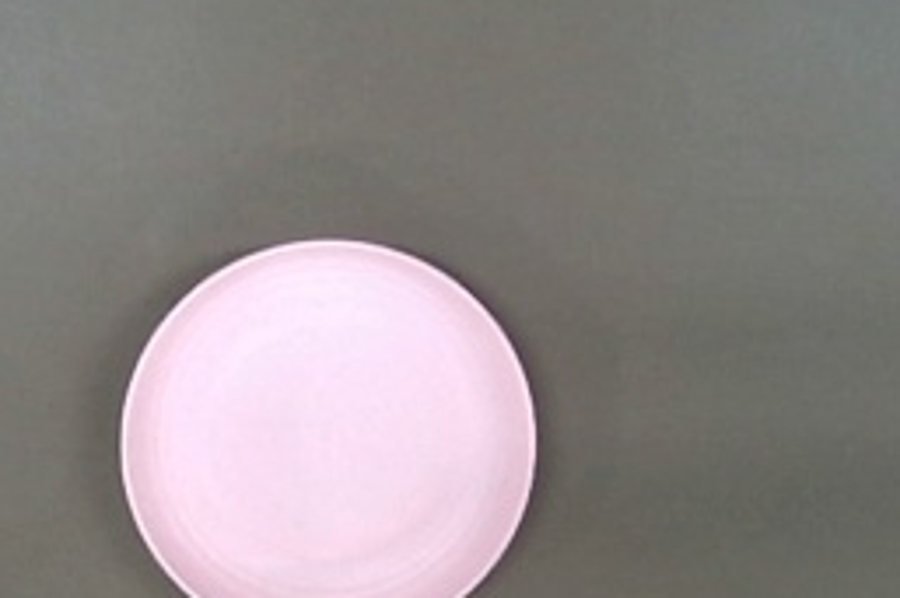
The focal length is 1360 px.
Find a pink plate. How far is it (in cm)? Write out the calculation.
Pixel: (327, 442)
Opposite edges: (120, 445), (537, 445)
Size in pixels = 537 − 120 = 417 px
Physical size ≈ 20.1 cm
Depth = focal length × physical size / size in pixels = 1360 × 20.1 / 417 = 65.6 cm
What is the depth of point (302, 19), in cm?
64.8
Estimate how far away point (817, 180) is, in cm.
65.7
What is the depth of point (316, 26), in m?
0.649
